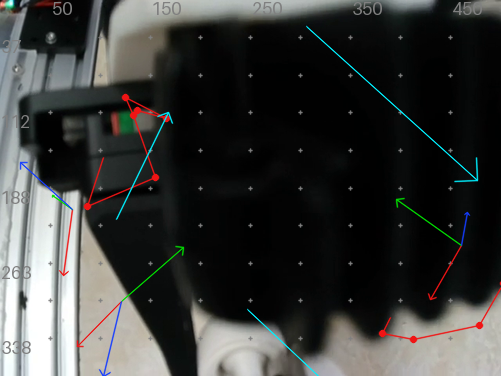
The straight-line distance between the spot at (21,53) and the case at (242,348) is 39.6 cm.
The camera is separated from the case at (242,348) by 9.4 cm.
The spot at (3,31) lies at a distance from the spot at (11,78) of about 6.7 cm.
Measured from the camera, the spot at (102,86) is 9.0 cm away.
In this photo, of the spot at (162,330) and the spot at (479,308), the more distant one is the spot at (479,308).
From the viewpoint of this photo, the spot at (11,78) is 35.2 cm away.
